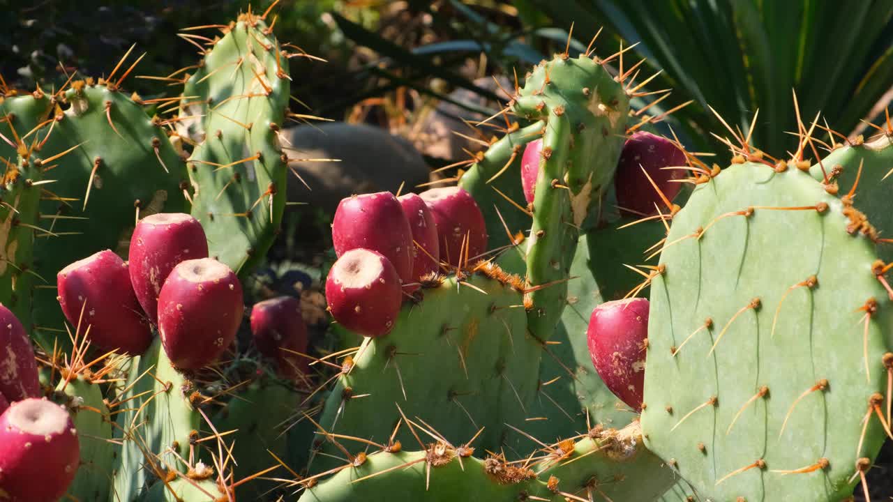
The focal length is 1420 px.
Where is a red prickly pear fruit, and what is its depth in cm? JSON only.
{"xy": [621, 346], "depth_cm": 81.5}
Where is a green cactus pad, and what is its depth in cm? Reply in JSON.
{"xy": [501, 480], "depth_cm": 73.1}
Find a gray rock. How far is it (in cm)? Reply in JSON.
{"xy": [354, 165], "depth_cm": 166.6}
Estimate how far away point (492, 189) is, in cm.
98.1
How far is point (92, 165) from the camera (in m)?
0.906
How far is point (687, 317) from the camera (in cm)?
76.5
